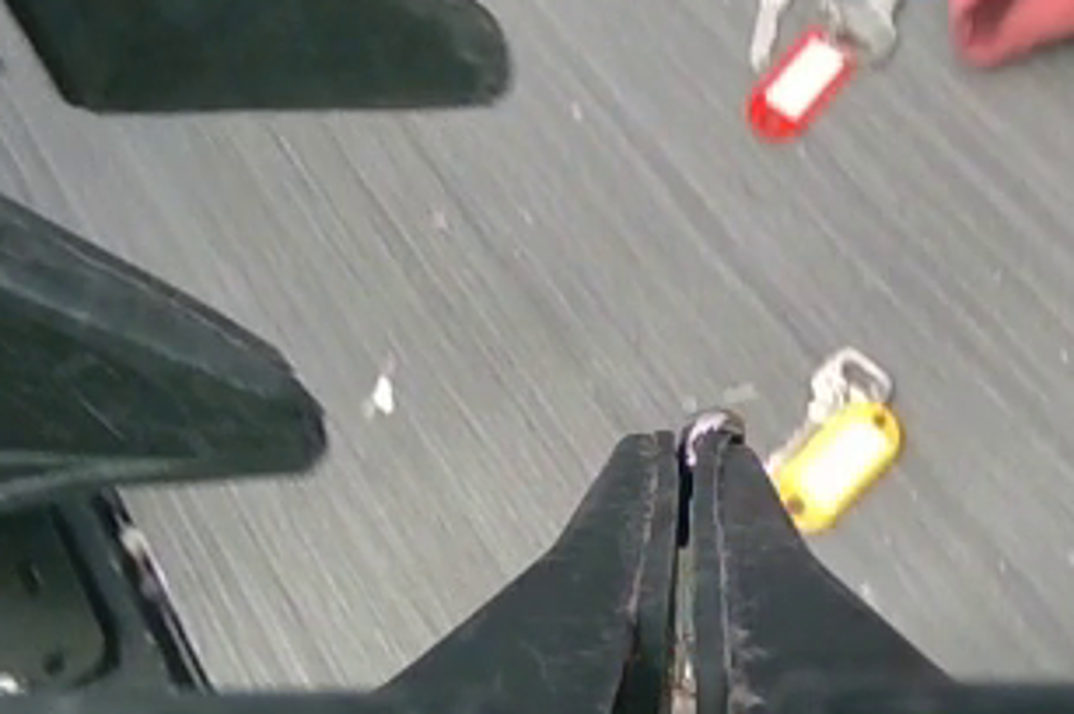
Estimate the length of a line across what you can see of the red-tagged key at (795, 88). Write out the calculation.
Physical size ≈ 4.3 cm
Opposite edges: (755, 129), (837, 47)
Size in the image = √((837 - 755)² + (129 - 47)²) = 116 px
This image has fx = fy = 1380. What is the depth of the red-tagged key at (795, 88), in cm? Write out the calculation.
Depth = focal length × physical size / size in the image = 1380 × 4.3 / 116 = 51.2 cm
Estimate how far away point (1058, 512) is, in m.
0.423
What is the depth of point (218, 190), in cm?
53.8
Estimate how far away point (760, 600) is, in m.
0.096
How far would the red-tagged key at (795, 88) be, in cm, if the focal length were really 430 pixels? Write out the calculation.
Depth = focal length × physical size / size in the image = 430 × 4.3 / 116 = 15.9 cm
